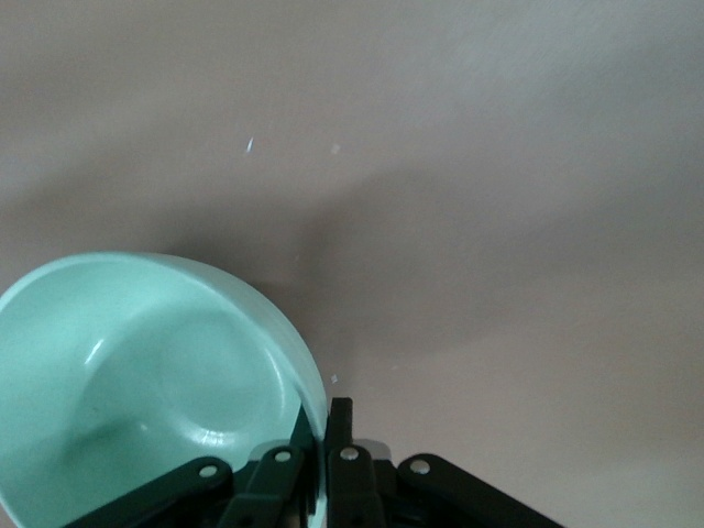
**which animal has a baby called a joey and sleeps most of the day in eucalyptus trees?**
Koala

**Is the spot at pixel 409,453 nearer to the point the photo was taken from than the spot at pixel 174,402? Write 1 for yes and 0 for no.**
0

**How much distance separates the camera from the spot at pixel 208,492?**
In this image, the depth of the spot at pixel 208,492 is roughly 10.3 centimetres.

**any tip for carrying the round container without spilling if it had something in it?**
Keep it level, move slowly

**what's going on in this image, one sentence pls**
A black gripper has its fingers on either side of the rim of a glossy mint-green bowl, above a plain greyish-beige surface with a few tiny pale specks.

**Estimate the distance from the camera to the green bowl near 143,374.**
The green bowl near 143,374 sits 20.4 centimetres from the camera.

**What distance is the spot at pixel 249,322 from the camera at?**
The depth of the spot at pixel 249,322 is 13.8 centimetres.

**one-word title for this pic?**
Grasp

